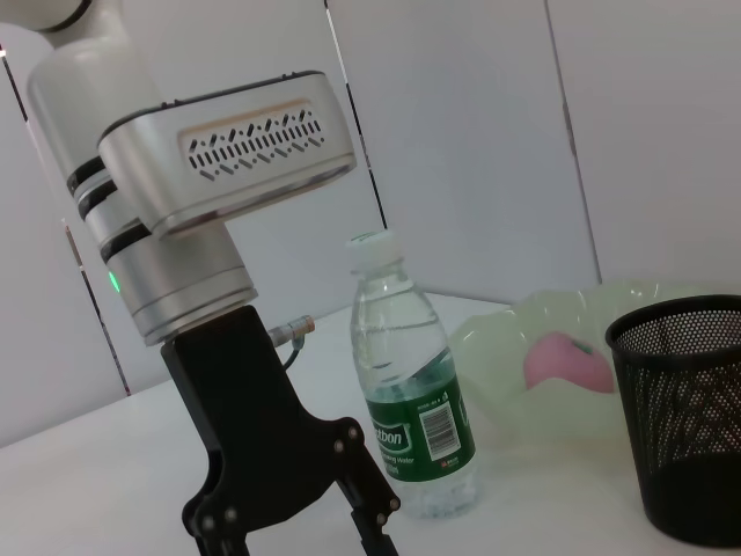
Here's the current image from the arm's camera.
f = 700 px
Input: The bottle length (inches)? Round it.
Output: 7 inches
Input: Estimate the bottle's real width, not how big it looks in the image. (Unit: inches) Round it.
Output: 2 inches
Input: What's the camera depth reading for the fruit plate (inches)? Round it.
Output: 24 inches
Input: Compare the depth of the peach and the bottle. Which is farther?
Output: the peach
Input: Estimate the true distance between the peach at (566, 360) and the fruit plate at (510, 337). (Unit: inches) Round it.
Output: 4 inches
